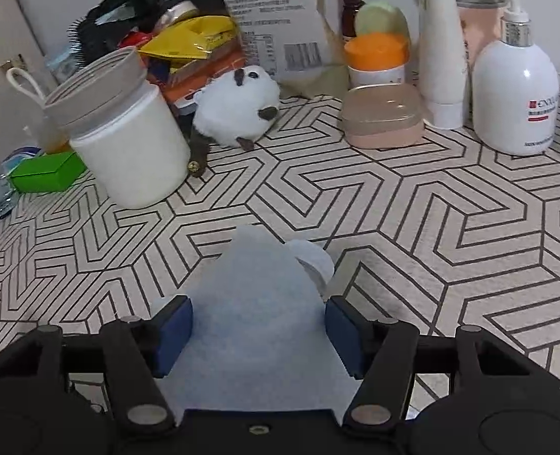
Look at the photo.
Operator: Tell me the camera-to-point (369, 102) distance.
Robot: 307 millimeters
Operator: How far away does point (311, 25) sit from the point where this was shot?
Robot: 325 millimeters
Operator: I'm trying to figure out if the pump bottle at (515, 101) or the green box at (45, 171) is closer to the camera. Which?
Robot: the pump bottle
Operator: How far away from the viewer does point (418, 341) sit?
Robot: 85 millimeters
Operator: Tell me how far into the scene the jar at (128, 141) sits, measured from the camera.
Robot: 286 millimeters
